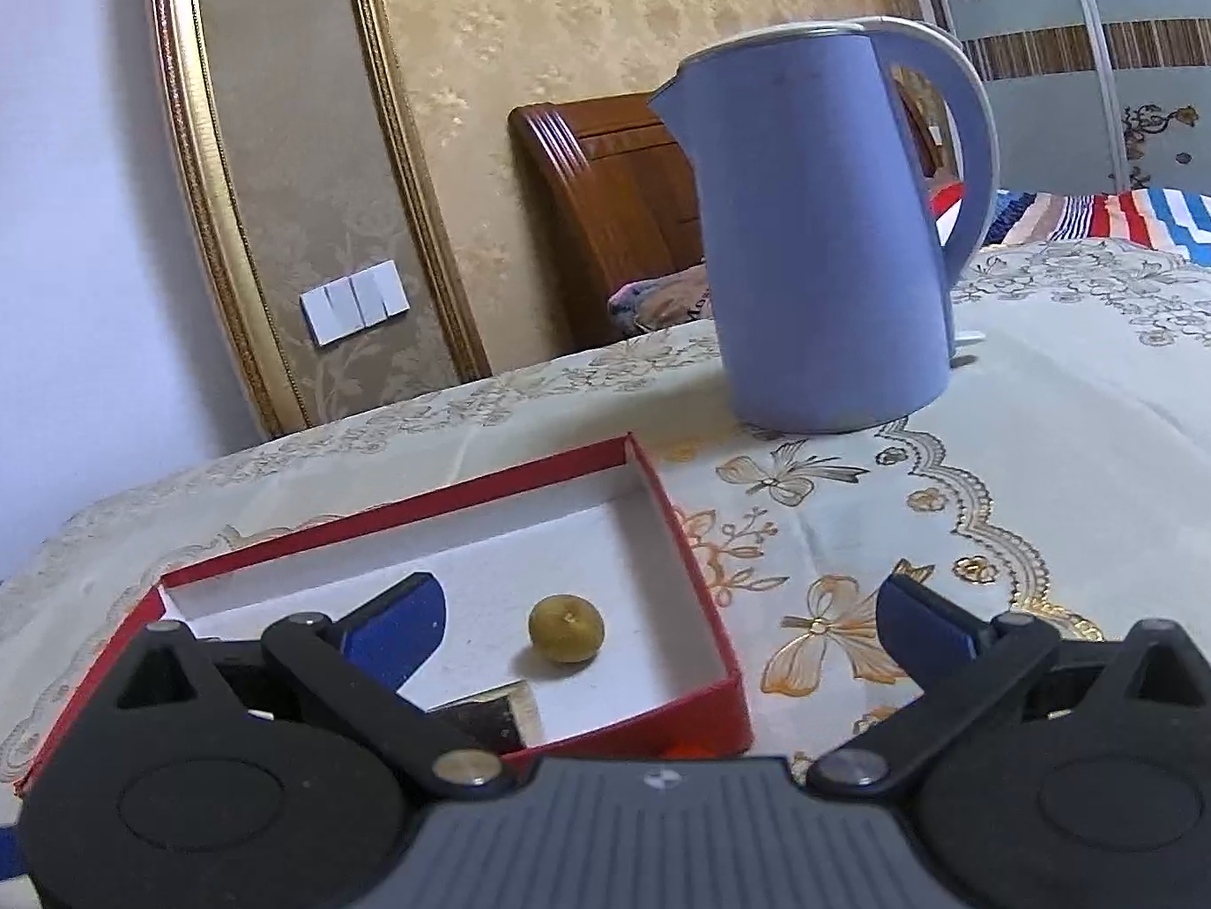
Estimate how far the yellow-green round fruit at pixel x=566, y=629 lies from the tall lavender plastic kettle at pixel x=824, y=231 in the physical scene. Tell me briefly.
245 mm or so.

How far into the scene is the yellow-green round fruit at pixel x=566, y=629, counting from the camera? Tell me briefly.
Maybe 233 mm.

For a two-finger grasp, how wide is the yellow-green round fruit at pixel x=566, y=629? Tell me briefly.
My estimate is 29 mm.

Estimate depth: the tall lavender plastic kettle at pixel x=824, y=231. Tell me briefly.
343 mm or so.

